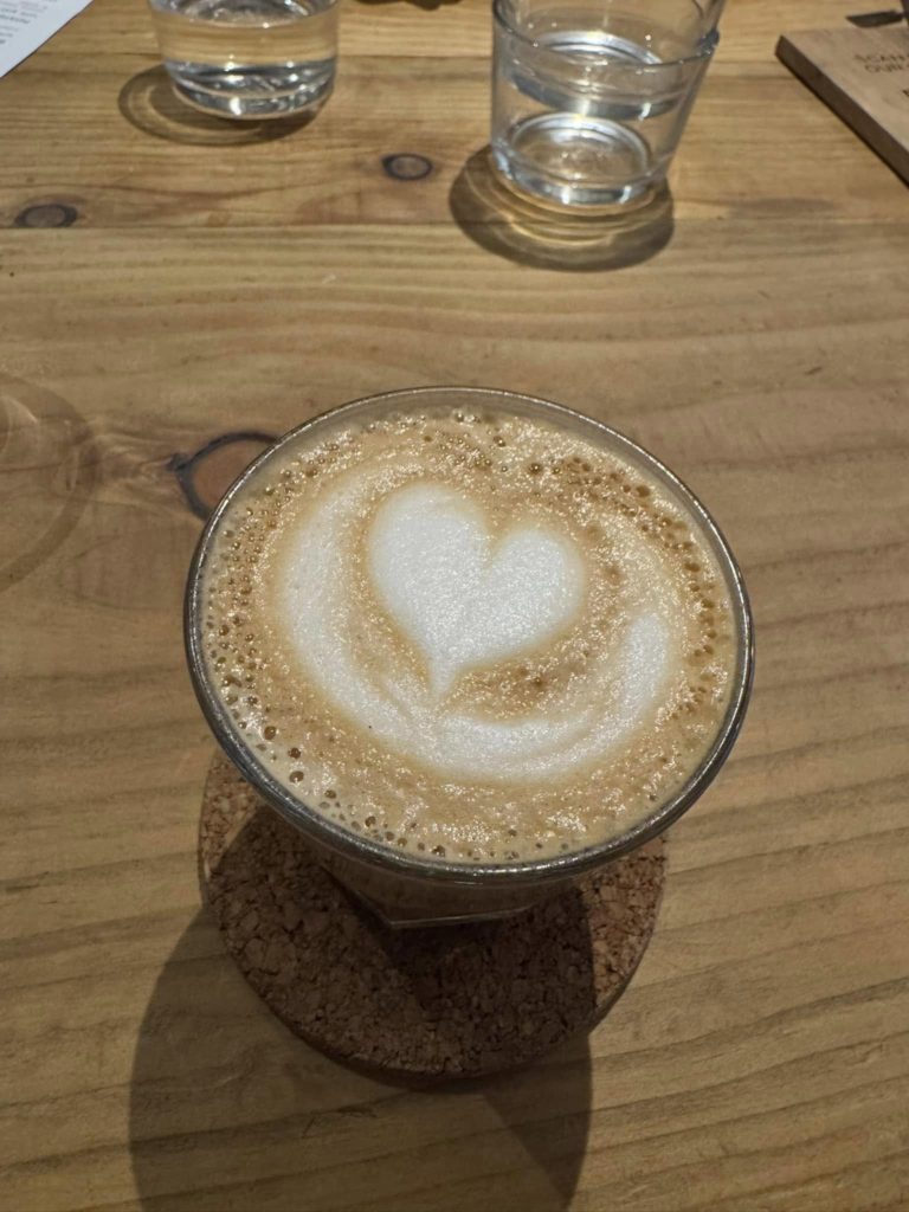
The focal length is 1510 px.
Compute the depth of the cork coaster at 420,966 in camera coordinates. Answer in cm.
27.5 cm
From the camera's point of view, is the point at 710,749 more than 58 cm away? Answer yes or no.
no
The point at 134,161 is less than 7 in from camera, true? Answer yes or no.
no
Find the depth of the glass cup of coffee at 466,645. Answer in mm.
252 mm
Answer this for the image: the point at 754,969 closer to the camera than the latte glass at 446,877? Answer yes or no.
no
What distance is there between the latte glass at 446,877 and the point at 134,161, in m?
0.261 m
